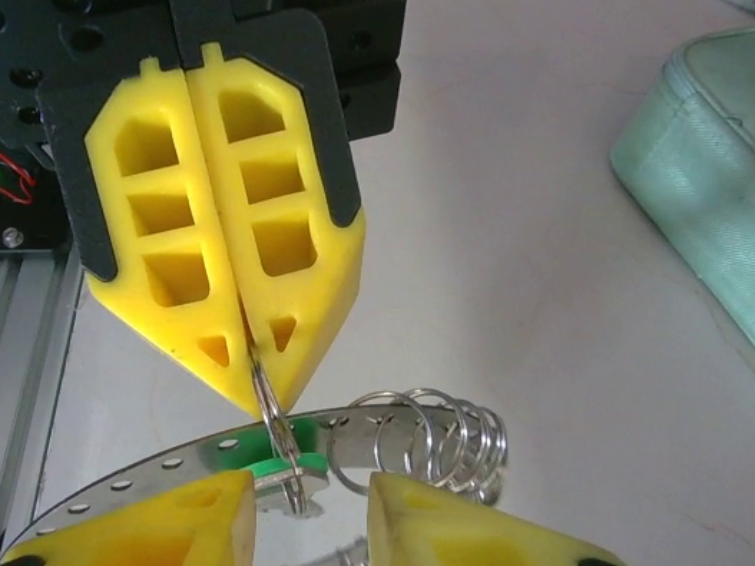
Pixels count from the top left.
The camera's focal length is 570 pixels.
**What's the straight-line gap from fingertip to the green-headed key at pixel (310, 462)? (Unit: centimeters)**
1.7 cm.

